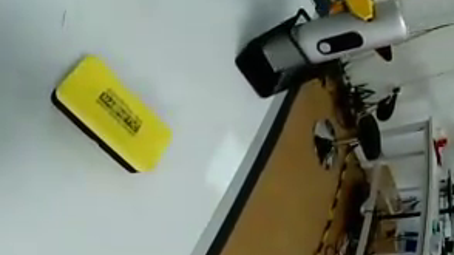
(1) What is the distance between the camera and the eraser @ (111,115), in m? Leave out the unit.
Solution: 0.270
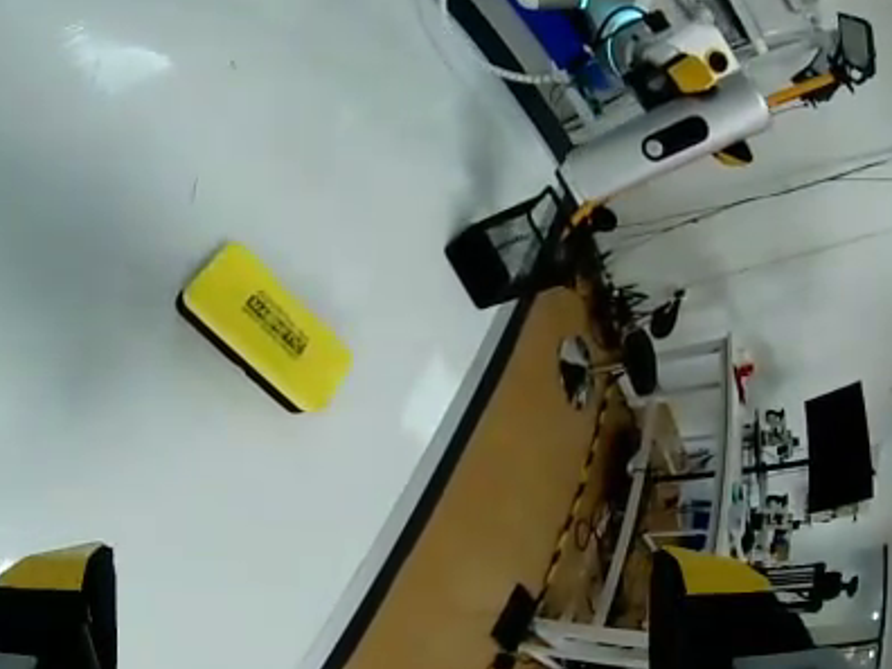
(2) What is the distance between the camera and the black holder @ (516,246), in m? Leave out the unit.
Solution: 0.395
